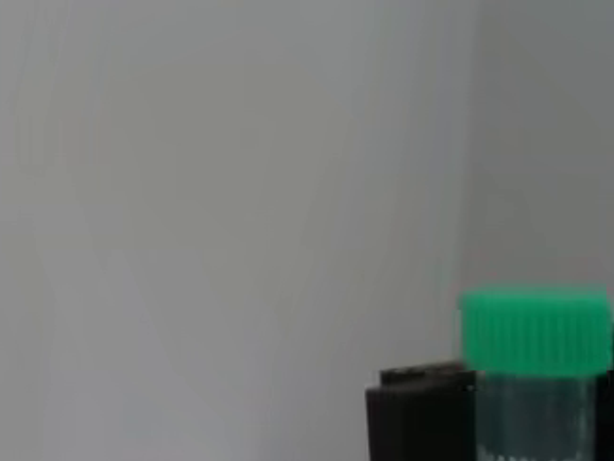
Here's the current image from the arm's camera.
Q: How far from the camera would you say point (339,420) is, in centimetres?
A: 88.7 centimetres.
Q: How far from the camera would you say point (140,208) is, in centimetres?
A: 64.3 centimetres.
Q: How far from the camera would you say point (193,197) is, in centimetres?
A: 68.8 centimetres.
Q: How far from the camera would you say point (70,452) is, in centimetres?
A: 61.1 centimetres.
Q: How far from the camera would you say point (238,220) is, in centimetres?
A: 73.5 centimetres.
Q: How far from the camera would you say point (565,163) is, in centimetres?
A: 100.9 centimetres.
